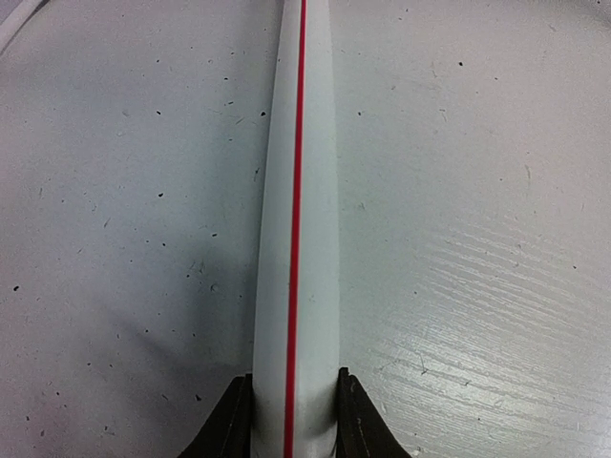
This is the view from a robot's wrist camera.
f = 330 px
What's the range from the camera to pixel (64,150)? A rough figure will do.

15 cm

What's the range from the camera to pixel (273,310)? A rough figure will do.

10 cm

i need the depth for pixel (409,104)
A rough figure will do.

14 cm

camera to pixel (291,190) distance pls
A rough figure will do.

11 cm

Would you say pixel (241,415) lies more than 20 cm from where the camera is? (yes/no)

no

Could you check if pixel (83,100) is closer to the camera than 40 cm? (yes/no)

yes

